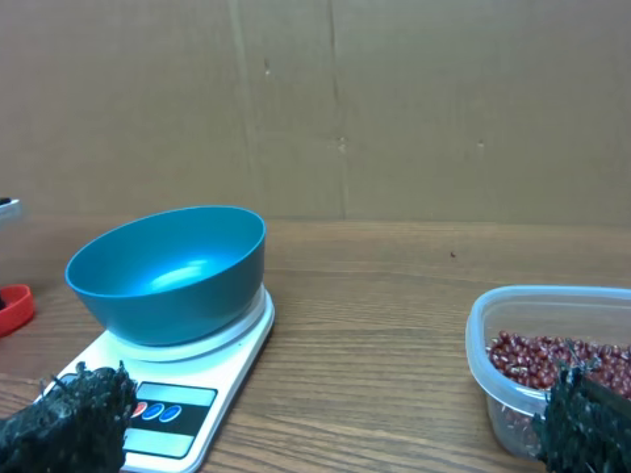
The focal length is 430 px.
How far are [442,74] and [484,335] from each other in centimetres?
37.0

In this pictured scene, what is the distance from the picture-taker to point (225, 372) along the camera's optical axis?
343 mm

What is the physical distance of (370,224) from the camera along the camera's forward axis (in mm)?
626

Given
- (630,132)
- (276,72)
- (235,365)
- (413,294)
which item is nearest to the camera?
(235,365)

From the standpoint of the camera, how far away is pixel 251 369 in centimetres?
37.5

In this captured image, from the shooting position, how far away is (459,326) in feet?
1.286

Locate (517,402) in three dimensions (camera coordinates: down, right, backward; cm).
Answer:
(9.2, 11.1, -22.7)

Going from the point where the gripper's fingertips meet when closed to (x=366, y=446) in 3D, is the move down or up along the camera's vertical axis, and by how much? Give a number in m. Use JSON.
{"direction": "down", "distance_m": 0.110}

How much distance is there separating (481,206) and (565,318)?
30.5 cm

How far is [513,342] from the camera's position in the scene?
30.5 centimetres

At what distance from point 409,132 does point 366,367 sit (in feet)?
1.125

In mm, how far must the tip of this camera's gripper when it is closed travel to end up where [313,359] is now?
292

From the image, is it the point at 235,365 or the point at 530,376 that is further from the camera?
the point at 235,365

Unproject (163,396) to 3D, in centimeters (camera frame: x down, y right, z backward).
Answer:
(12.1, -11.4, -33.0)

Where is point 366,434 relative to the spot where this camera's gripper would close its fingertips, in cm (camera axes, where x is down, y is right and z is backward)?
(10.5, 3.0, -20.5)

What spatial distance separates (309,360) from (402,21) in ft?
1.379

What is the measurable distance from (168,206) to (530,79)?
0.584 m

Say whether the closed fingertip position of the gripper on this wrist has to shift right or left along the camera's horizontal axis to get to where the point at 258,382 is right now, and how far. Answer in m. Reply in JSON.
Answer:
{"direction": "left", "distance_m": 0.053}

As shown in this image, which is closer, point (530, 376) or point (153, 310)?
point (530, 376)

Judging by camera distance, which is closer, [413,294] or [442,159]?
[413,294]

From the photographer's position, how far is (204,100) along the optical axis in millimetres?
646

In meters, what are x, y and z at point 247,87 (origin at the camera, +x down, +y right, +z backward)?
(-0.214, -0.096, -0.618)

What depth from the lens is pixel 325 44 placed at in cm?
56.2

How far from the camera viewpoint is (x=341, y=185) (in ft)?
2.089

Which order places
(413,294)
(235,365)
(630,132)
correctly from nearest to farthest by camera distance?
(235,365), (413,294), (630,132)

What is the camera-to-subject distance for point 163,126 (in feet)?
2.248

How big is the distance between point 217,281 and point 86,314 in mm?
248
